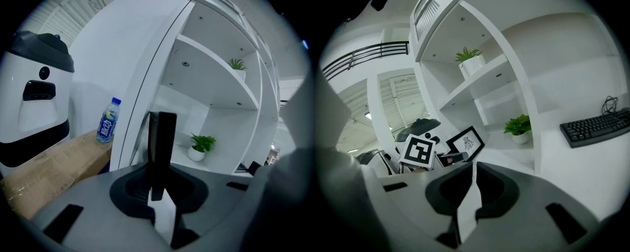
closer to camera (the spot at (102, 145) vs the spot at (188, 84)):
The spot at (188, 84).
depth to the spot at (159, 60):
0.08 m.
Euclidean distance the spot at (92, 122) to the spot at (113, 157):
0.51 m.
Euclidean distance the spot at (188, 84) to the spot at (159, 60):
0.17 m.
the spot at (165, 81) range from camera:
0.24 m.
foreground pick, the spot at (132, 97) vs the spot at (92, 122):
The spot at (132, 97).
